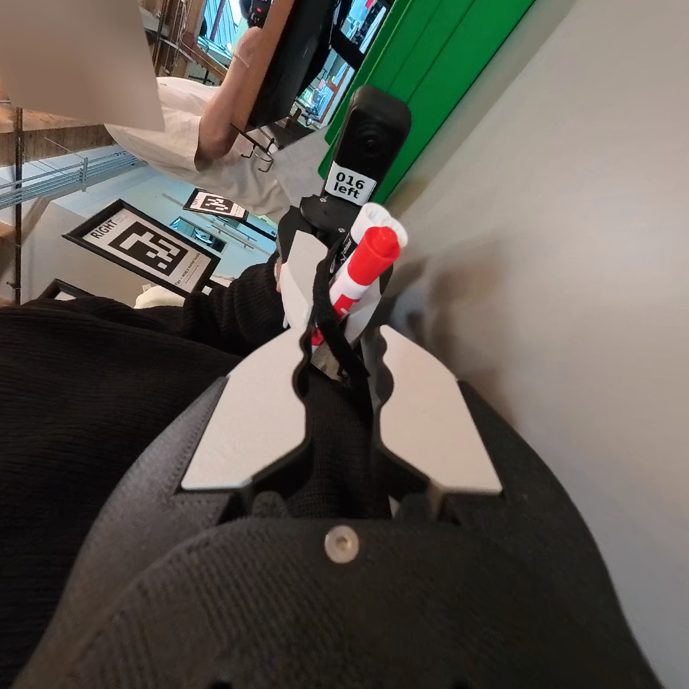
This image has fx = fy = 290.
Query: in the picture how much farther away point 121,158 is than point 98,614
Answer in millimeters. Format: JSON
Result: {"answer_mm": 4088}
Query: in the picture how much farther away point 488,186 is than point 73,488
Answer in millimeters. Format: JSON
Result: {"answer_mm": 37}
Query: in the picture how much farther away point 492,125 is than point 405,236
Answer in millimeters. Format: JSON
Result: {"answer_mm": 112}
